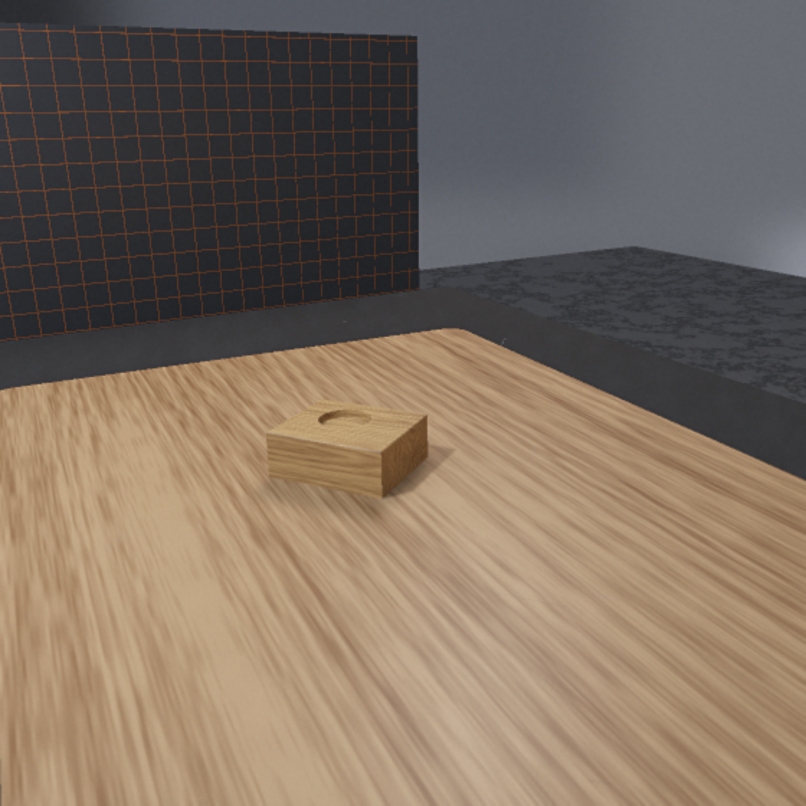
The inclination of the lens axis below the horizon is 20°.
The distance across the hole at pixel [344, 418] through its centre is 3.0 cm.
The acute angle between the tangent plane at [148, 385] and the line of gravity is 90°.
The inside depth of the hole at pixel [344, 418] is 0.5 cm.
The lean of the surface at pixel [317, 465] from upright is 0°.
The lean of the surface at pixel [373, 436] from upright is 90°.
